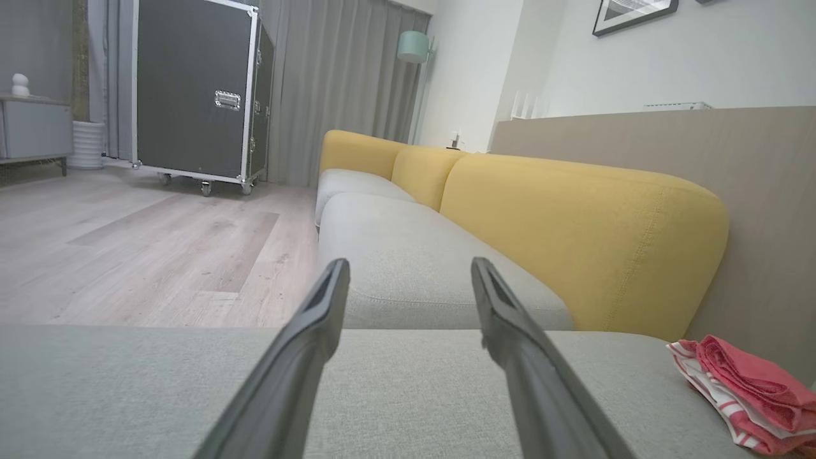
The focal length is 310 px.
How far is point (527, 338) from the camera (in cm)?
6.9
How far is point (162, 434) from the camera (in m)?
0.208
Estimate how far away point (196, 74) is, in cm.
197.5
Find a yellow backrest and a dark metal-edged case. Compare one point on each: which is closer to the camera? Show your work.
Yellow backrest: pixel (613, 231), depth ≈ 71.1 cm
Dark metal-edged case: pixel (205, 50), depth ≈ 194.7 cm
Compare the depths: 71.1 < 194.7
Answer: yellow backrest
